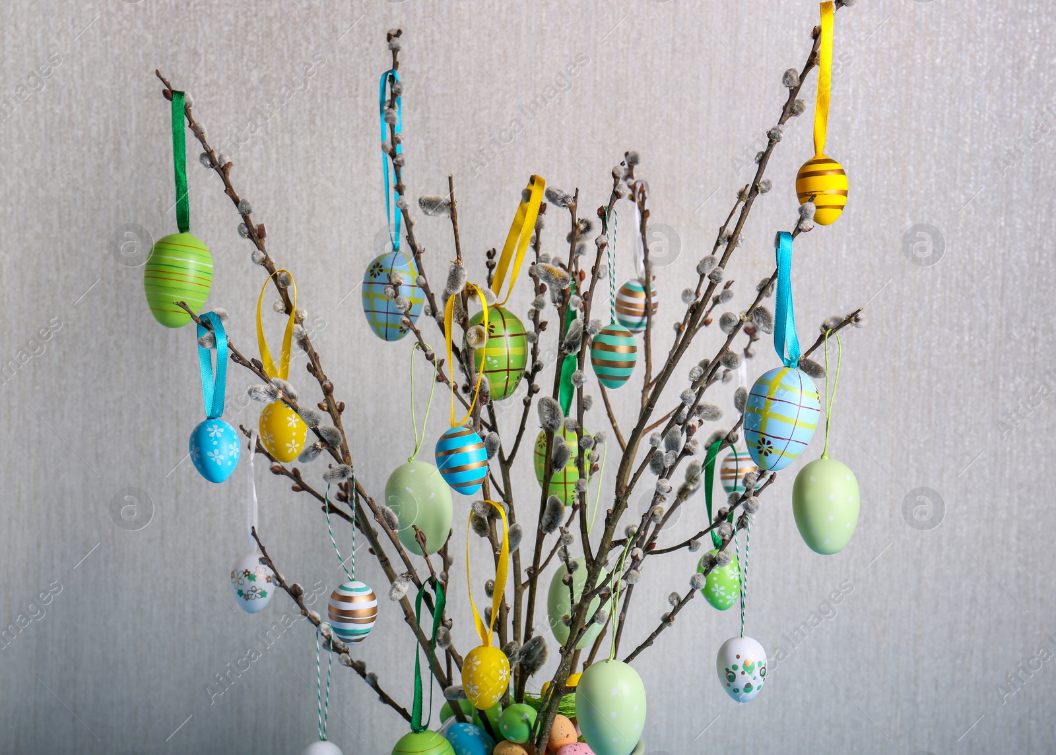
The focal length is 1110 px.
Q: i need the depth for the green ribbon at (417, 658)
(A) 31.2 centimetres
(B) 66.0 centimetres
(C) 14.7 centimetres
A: B
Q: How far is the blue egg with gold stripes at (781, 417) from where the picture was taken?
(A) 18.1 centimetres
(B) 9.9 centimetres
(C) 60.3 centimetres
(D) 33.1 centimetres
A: C
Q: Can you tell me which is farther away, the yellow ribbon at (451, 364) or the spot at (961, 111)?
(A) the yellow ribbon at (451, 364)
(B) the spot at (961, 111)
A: B
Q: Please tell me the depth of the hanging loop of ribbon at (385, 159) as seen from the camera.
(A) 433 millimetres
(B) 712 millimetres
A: B
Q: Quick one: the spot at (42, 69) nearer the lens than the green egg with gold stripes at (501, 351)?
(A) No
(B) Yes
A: A
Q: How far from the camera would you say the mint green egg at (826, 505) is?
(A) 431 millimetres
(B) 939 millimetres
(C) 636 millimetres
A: C
